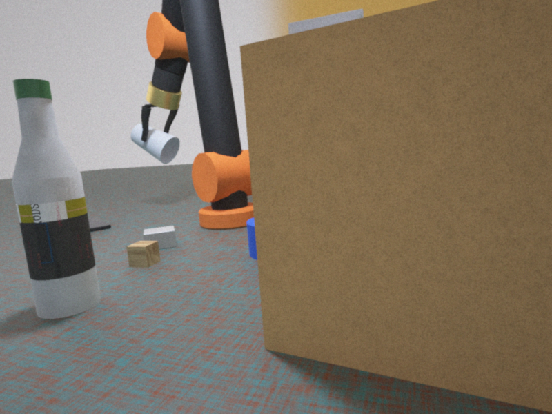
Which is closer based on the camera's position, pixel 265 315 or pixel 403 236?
pixel 403 236

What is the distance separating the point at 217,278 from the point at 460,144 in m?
0.323

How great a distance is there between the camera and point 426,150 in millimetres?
201

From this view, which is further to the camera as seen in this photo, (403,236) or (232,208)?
(232,208)

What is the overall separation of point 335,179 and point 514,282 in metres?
0.112

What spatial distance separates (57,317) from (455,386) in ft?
1.161

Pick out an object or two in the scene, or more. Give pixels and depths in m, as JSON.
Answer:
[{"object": "cup", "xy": [156, 143], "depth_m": 0.956}, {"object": "block", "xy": [161, 236], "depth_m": 0.592}, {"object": "bottle", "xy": [52, 210], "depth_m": 0.345}]

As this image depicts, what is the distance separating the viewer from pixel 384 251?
0.222m

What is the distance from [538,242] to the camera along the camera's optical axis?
185mm

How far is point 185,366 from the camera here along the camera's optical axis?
0.262 m

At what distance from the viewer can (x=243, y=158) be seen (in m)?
0.734

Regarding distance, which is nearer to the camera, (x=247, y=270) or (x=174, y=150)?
(x=247, y=270)

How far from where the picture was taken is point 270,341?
27.3 centimetres

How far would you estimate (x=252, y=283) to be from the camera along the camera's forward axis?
1.356 feet

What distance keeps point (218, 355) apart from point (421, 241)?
17.0cm

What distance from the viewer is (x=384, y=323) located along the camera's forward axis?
23.0 cm

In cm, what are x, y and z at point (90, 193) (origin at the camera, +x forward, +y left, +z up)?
(171.5, 88.1, 6.4)

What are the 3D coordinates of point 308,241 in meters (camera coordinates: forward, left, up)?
(0.244, -0.022, -0.023)
